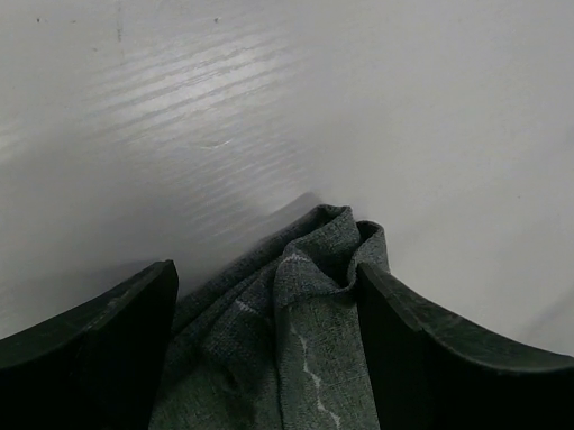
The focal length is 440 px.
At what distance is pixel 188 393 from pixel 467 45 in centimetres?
18.6

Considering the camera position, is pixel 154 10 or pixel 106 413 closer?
pixel 106 413

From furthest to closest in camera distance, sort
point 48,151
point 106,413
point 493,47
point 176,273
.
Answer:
point 493,47, point 176,273, point 48,151, point 106,413

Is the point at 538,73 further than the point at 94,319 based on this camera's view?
Yes

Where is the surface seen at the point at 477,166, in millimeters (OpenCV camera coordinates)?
(92, -23, 213)

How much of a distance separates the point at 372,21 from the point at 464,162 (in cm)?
8.0

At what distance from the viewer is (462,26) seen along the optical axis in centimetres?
19.3

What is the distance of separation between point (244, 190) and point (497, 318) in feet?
0.551

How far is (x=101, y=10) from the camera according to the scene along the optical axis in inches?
5.08

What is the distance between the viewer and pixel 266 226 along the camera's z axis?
16.6cm

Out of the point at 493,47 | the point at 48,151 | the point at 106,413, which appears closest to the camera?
the point at 106,413

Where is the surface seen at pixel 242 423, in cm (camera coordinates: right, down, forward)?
(-1.7, 8.1, 16.8)

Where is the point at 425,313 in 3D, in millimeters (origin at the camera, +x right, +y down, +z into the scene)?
(30, 21, 95)

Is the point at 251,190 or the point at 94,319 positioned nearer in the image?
the point at 94,319

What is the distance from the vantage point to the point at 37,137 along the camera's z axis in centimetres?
12.7

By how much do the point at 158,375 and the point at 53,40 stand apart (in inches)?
3.99

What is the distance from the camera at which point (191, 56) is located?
0.469ft

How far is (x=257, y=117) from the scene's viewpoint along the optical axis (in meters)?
0.157

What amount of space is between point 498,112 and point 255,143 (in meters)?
0.128

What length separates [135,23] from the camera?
0.134 meters

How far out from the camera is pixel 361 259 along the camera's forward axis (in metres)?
0.169

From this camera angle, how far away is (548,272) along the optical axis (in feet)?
0.839

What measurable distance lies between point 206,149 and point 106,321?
75 mm
